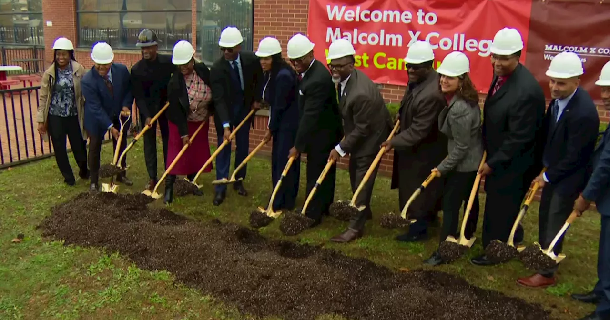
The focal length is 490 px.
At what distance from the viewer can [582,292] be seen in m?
4.05

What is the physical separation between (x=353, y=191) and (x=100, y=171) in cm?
293

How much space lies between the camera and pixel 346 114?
4.77 metres

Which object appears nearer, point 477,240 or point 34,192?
point 477,240

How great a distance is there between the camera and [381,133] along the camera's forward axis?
485 centimetres

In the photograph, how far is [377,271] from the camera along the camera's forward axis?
433 centimetres

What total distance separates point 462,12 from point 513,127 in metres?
3.03

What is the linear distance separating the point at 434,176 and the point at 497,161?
58 centimetres

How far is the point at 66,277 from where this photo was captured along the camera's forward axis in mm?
4199

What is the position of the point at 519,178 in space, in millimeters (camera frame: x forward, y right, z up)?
(4148, 1798, -154)

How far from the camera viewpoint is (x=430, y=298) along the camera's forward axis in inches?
145

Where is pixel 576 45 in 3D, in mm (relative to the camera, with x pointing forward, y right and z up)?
(5812, 3191, 1342)

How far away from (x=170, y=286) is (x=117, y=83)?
3.17 metres

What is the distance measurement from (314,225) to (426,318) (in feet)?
6.82

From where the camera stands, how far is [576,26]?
228 inches

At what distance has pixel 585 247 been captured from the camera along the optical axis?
16.5ft

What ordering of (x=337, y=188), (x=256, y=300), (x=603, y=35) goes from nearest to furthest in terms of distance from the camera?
(x=256, y=300), (x=603, y=35), (x=337, y=188)

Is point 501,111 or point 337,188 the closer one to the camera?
point 501,111

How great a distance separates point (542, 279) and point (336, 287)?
5.71 ft

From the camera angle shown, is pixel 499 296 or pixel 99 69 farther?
pixel 99 69

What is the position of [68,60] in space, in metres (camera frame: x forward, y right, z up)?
(6.26, -2.99, 1.26)

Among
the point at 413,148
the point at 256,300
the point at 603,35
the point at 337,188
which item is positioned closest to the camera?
the point at 256,300

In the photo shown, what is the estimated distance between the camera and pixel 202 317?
364cm
